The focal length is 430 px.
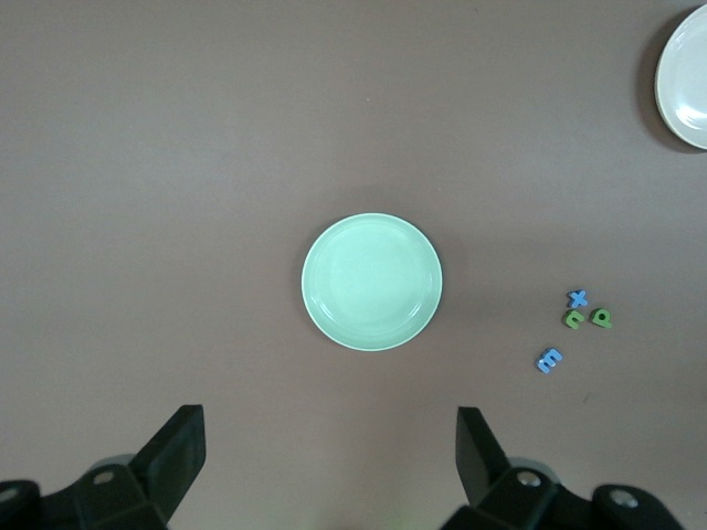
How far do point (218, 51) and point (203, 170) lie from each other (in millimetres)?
160

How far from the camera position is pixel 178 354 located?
0.641 m

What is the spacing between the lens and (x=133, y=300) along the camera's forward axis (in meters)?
0.625

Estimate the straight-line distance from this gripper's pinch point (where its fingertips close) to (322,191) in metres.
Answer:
0.480

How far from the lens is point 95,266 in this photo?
0.615 meters

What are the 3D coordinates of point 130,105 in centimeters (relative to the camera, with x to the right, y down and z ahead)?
(-30.9, -22.5, 58.1)

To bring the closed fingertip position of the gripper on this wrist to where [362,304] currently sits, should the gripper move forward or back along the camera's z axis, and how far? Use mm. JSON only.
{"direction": "forward", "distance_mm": 470}

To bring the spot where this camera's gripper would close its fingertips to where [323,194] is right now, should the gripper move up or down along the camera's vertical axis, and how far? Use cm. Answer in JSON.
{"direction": "up", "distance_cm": 16.9}

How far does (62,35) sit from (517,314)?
0.744m

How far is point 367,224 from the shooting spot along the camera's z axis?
24.08 inches

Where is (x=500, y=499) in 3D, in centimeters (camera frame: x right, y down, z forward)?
(3.3, 5.3, 9.7)

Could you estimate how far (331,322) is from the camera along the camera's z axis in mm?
631

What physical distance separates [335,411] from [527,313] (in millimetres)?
332

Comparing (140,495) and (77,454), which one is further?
(77,454)

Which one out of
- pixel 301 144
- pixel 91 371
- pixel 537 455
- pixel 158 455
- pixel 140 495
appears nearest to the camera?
pixel 140 495

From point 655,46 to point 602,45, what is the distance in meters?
0.075

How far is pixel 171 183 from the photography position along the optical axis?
600 millimetres

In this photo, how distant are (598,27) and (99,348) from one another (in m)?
0.850

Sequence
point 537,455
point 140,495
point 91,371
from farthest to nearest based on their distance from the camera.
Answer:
point 537,455
point 91,371
point 140,495

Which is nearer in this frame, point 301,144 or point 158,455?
point 158,455

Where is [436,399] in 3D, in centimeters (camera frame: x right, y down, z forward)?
(12.5, 20.2, 66.7)

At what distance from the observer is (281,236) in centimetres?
61.8

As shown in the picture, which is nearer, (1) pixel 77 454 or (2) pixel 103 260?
(2) pixel 103 260

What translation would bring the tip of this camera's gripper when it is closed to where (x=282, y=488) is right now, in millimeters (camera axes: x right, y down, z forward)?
(-110, 289, 518)

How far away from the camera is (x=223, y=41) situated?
1.876 feet

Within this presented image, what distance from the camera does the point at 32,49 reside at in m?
0.566

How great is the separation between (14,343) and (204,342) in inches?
10.99
